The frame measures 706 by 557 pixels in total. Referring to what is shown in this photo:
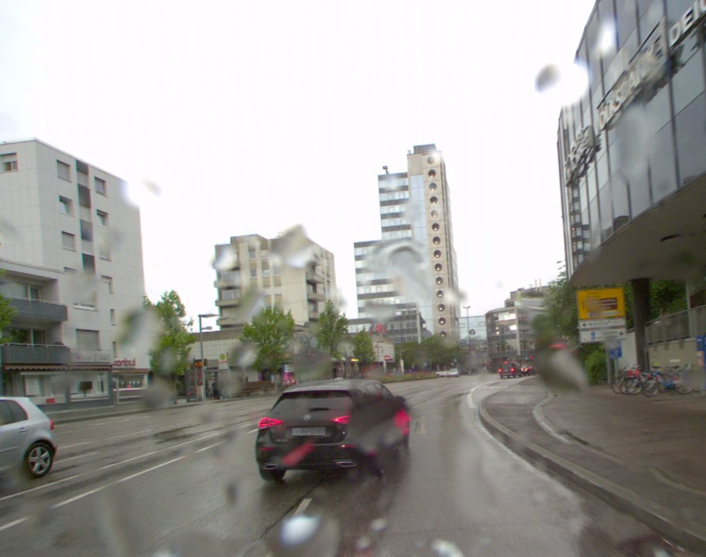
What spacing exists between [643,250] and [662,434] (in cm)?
1048

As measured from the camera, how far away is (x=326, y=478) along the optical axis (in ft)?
21.0

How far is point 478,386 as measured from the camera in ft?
123

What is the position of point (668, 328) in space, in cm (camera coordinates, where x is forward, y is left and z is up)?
(1801, -1227, -176)

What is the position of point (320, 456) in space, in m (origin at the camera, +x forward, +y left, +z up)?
(6.45, 0.38, -2.22)

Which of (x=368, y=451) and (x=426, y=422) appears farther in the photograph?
(x=426, y=422)

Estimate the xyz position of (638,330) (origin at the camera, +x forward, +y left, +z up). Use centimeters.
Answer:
(2165, -1323, -222)

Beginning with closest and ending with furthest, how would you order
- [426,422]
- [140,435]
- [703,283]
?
[426,422] → [140,435] → [703,283]

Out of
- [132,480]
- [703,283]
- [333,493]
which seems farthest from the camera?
[703,283]

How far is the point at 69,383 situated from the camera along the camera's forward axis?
3833 centimetres

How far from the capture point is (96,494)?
25.9ft

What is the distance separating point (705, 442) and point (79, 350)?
131 ft

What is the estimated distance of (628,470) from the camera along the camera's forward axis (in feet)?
18.2

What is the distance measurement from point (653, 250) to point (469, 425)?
9648mm

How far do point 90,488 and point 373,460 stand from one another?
4.66 metres

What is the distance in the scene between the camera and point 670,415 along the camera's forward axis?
10098 mm

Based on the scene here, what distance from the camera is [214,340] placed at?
70598 millimetres

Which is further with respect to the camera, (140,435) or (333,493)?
(140,435)

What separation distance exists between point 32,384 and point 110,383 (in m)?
5.45

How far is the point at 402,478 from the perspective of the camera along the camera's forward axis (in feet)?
22.7

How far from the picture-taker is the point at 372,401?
6.60 m

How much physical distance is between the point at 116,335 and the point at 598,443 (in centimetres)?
4812

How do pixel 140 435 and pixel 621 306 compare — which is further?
pixel 621 306
